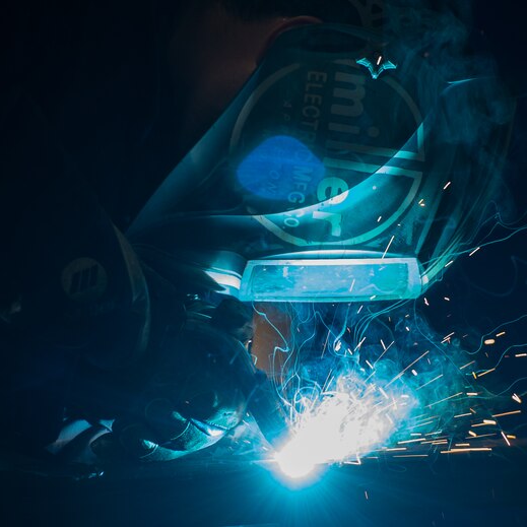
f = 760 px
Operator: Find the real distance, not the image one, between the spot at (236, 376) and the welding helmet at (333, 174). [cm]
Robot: 17.4cm
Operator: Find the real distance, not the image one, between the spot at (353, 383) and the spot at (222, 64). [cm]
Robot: 36.5cm
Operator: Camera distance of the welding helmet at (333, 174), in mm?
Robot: 597mm
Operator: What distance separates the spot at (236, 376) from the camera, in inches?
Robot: 22.3in
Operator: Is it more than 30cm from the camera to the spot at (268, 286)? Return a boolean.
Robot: true
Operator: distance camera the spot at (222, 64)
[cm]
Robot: 58.2cm
